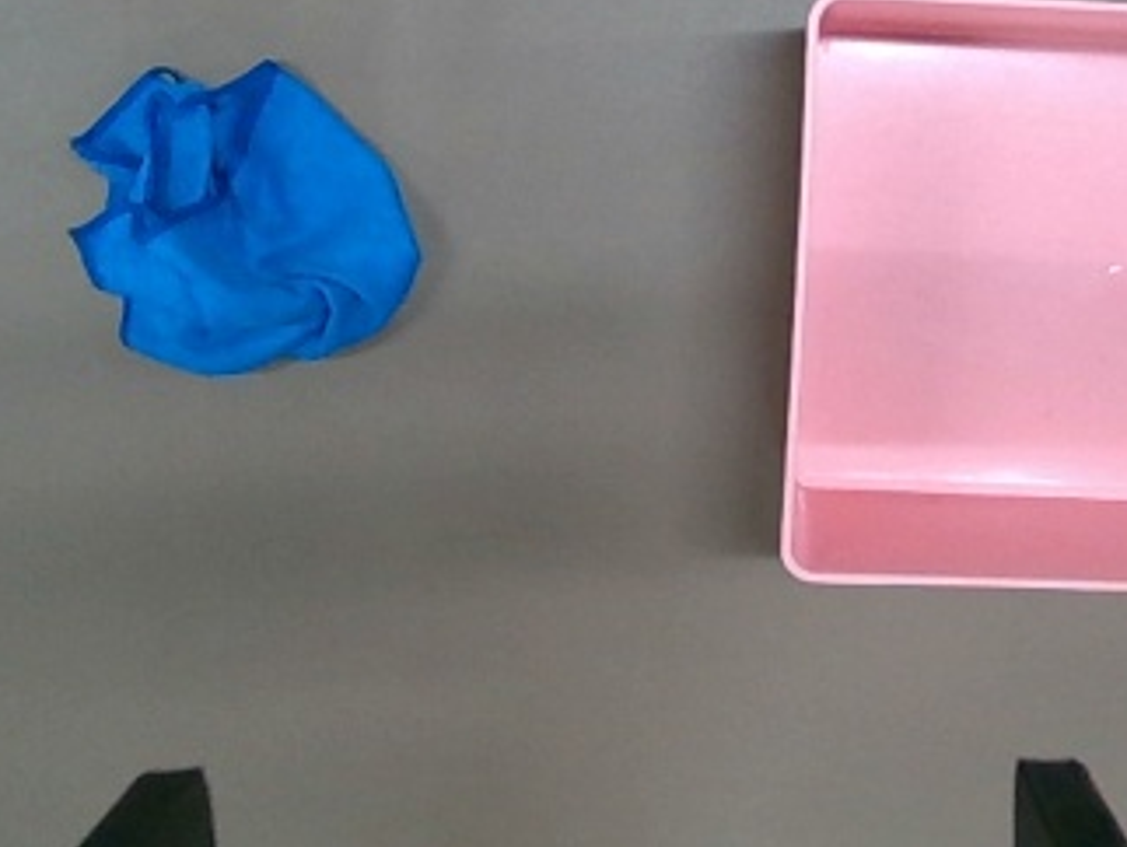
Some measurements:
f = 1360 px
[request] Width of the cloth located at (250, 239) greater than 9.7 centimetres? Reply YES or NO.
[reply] YES
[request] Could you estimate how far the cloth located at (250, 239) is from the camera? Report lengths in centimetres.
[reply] 62.0 centimetres
